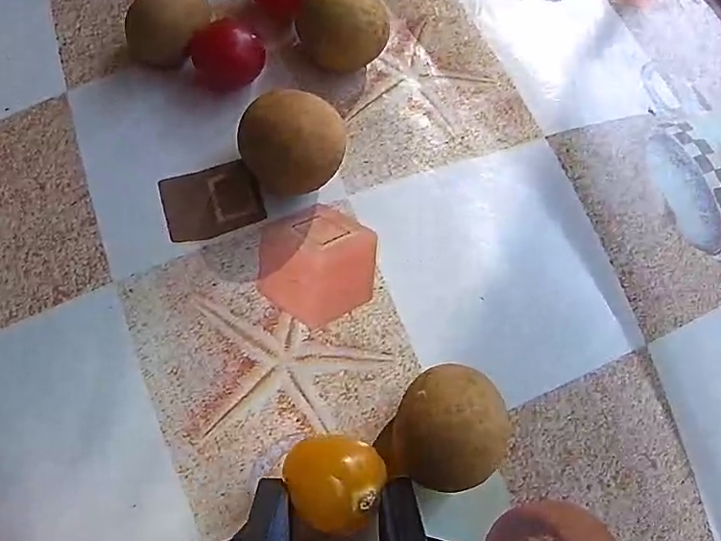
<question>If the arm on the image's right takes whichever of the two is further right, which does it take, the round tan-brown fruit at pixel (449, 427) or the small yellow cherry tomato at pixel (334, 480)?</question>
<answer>the round tan-brown fruit</answer>
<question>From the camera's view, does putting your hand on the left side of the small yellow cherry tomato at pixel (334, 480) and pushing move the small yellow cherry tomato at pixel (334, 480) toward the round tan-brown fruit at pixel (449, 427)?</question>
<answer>yes</answer>
